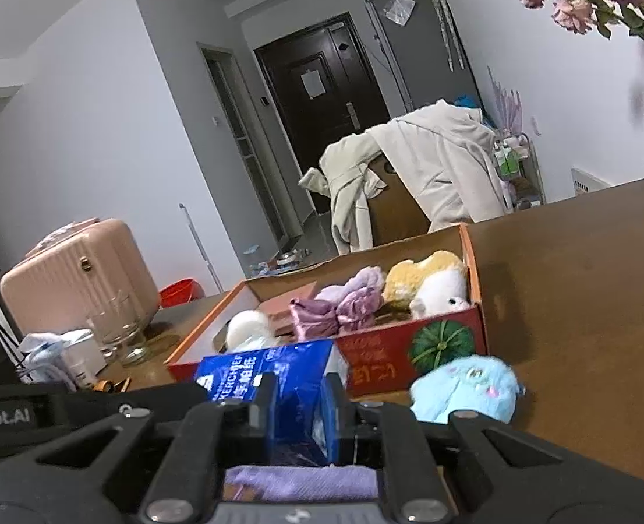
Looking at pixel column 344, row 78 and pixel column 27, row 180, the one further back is pixel column 344, row 78.
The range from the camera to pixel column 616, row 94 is 3ft.
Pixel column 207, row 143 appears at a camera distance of 10ft.
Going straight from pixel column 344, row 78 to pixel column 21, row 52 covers 11ft.
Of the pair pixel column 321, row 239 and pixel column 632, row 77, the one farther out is pixel column 321, row 239.
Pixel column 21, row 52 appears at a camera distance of 9ft.
